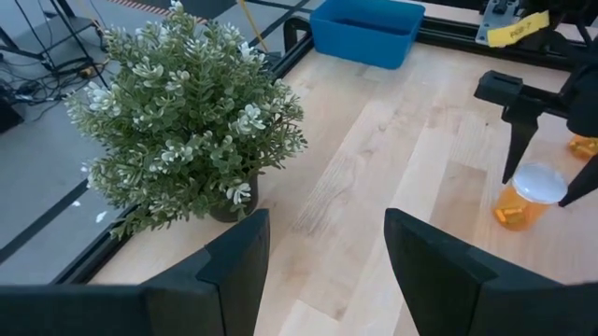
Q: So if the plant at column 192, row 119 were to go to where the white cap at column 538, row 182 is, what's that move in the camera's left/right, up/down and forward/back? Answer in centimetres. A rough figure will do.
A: 31 right; 5 down; 7 forward
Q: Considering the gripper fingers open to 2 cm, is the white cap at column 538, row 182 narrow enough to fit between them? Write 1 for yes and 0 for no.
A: 0
